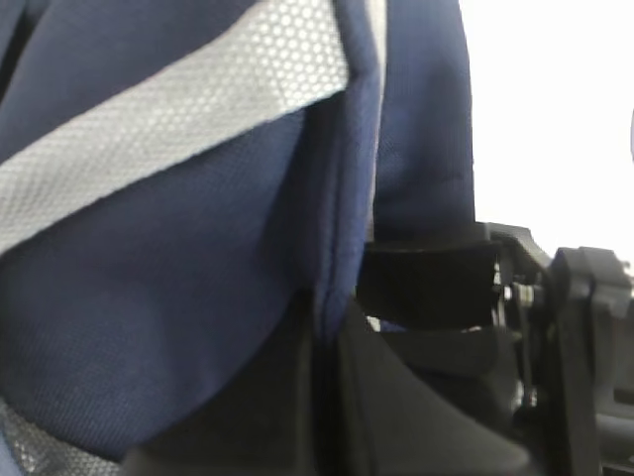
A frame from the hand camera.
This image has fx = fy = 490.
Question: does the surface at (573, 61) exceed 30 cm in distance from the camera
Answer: Yes

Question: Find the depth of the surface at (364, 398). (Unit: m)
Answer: 0.073 m

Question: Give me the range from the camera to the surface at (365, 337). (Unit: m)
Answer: 0.094 m

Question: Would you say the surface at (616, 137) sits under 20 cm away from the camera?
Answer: No

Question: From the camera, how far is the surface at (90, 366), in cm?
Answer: 12.0 cm

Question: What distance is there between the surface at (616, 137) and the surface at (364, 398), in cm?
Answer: 56.5 cm

